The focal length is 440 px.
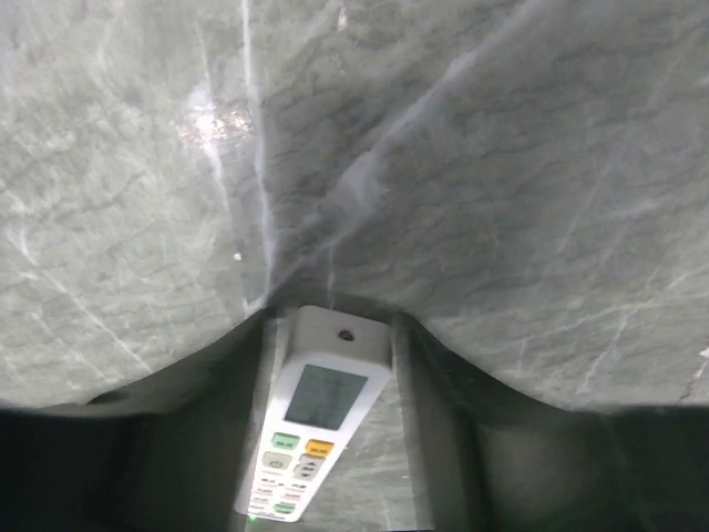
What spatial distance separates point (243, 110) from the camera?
107mm

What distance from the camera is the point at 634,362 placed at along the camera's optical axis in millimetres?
163

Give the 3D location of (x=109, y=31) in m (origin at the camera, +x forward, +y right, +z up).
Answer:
(0.096, -0.055, 0.053)

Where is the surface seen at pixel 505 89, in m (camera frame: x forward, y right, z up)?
(0.101, 0.036, 0.042)

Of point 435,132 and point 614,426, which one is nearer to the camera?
point 614,426

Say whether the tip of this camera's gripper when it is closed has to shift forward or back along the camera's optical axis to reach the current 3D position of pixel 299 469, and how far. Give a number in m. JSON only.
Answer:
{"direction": "forward", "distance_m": 0.034}

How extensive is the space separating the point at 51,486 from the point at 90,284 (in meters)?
0.120

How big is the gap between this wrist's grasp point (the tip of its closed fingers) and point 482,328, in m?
0.052

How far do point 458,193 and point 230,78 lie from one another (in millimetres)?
65

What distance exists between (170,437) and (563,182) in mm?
109

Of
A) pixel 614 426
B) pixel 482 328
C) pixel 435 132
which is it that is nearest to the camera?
pixel 614 426

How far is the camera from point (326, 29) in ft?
0.309

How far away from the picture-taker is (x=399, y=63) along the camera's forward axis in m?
0.098

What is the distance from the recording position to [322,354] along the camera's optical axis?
0.134 metres

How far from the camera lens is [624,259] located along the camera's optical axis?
0.132 meters

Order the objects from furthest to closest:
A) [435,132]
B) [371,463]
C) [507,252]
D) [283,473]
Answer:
1. [371,463]
2. [283,473]
3. [507,252]
4. [435,132]

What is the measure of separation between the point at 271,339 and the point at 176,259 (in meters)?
0.041

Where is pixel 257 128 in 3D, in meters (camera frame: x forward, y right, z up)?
(0.109, -0.024, 0.036)

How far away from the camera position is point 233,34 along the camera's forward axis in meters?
0.096

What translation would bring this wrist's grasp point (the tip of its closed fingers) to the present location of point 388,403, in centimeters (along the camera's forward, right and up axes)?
(3.9, 2.1, -4.1)

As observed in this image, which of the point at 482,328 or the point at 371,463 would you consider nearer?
the point at 482,328

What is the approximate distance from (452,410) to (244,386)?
0.195 feet

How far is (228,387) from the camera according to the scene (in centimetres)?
9.7

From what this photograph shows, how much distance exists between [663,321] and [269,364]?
0.136m

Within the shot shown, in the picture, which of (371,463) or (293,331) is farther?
(371,463)

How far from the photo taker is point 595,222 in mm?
123

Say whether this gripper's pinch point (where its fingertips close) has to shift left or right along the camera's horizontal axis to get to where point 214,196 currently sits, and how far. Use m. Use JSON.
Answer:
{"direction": "left", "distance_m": 0.034}
